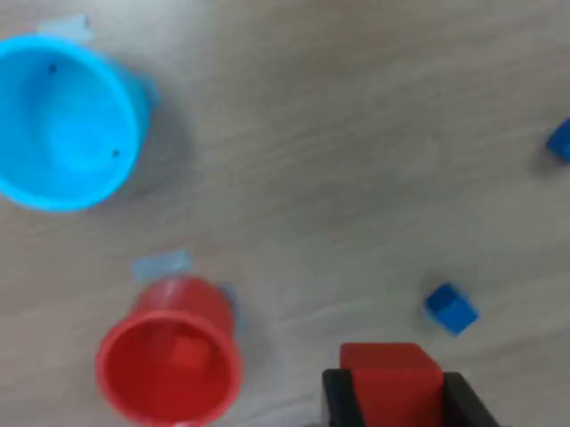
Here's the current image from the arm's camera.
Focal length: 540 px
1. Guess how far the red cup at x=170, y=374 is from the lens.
420mm.
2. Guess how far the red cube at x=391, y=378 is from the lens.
141mm.
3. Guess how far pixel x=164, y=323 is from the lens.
423mm.
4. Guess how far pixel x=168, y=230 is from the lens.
405mm.
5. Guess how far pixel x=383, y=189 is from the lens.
399mm.
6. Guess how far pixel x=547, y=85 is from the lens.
378mm.
